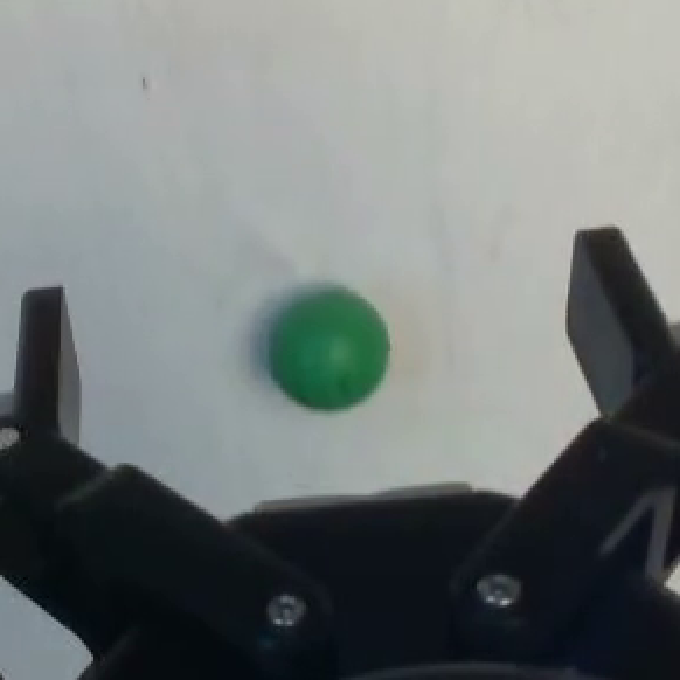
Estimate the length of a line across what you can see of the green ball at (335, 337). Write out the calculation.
Actual size ≈ 4.4 cm
Opposite edges: (282, 391), (371, 302)
Apparent size = √((371 − 282)² + (391 − 302)²) = 126 px
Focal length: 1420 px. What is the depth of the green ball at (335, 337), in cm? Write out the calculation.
Distance = focal length × actual size ÷ apparent size = 1420 × 4.4 ÷ 126 = 49.6 cm
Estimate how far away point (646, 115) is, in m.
0.47
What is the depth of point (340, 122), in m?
0.48
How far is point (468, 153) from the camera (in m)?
0.49
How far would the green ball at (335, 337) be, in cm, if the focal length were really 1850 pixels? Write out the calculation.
Distance = focal length × actual size ÷ apparent size = 1850 × 4.4 ÷ 126 = 64.6 cm
